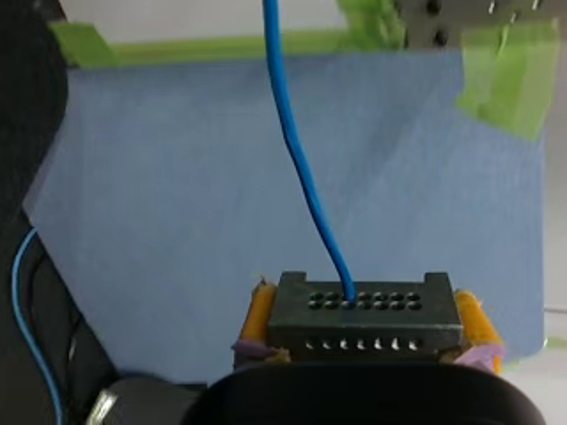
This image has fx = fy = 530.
> how wide the green tape located at (511, 52) is? (in inches)
2.7
> Estimate how far from the lens the green tape located at (511, 52) is. (in inches)
16.4
